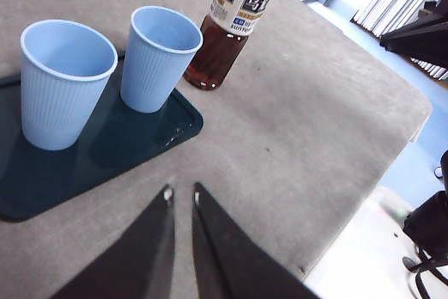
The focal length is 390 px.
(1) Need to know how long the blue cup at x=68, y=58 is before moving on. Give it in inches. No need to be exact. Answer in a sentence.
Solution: The span of the blue cup at x=68, y=58 along its longest direction is 5 in.
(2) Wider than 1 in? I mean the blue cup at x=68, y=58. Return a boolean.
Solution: true
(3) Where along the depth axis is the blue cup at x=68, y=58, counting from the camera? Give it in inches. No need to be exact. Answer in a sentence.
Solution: From the viewpoint of this photo, the blue cup at x=68, y=58 is 16 in away.
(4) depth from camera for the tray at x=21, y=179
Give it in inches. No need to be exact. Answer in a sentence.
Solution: Along the camera's viewing axis, the tray at x=21, y=179 is 14 in out.
